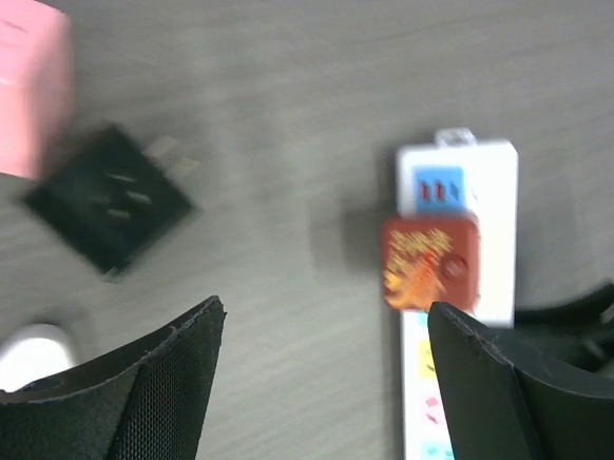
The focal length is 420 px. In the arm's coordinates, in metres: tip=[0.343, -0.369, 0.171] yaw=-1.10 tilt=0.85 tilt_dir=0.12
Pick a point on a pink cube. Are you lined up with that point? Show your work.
Pink cube: pixel (36, 53)
Spot straight below the gripper: (252, 262)
Offset right in the picture ≈ -0.105 m
Offset up in the picture ≈ 0.103 m
Picture right, in the arm's axes = (cos(yaw), sin(yaw)) = (cos(-1.10), sin(-1.10)) = (0.454, -0.891)
Picture up, in the arm's axes = (-sin(yaw), cos(yaw)) = (0.891, 0.454)
Move = offset right × picture right + offset up × picture up = -0.105 × (0.454, -0.891) + 0.103 × (0.891, 0.454) = (0.044, 0.140) m
New position = tip + move = (0.343, -0.369) + (0.044, 0.140) = (0.387, -0.229) m
Distance to move = √(0.044² + 0.140²) = 0.147 m
Lined up (within 0.02 m)? 0.147 ≥ 0.02, so no
